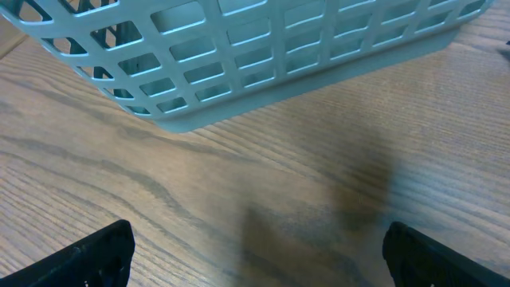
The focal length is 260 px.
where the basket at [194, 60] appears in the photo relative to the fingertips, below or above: Above.
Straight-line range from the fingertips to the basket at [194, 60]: 12 cm.
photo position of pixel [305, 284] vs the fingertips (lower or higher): Lower.
